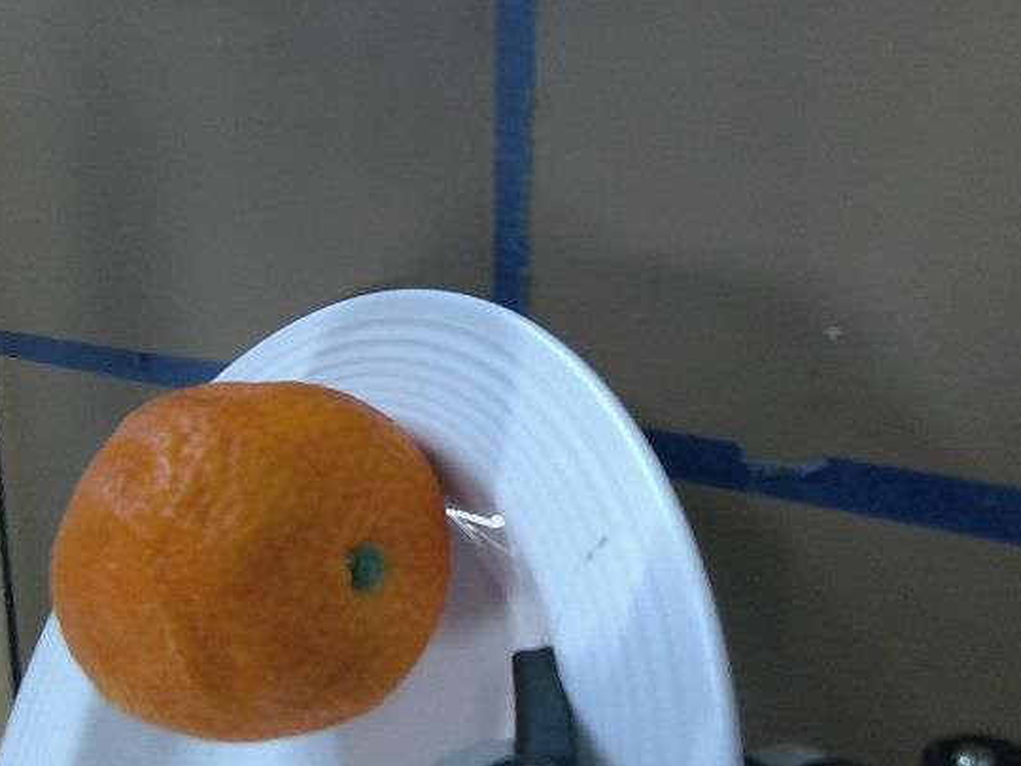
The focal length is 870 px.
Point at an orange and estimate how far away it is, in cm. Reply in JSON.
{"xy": [250, 558], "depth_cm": 14.5}
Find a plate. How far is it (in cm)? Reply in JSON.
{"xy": [590, 570], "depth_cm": 13.7}
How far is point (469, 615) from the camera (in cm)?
18.3
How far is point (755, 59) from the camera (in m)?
0.16
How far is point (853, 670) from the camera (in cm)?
16.7
